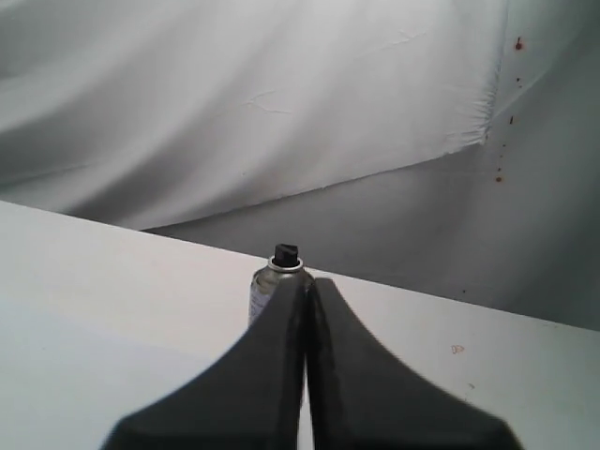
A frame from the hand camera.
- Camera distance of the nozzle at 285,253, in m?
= 0.412
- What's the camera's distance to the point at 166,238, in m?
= 0.823
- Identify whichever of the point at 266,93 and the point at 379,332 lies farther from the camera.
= point at 266,93
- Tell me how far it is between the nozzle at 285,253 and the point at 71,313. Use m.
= 0.320
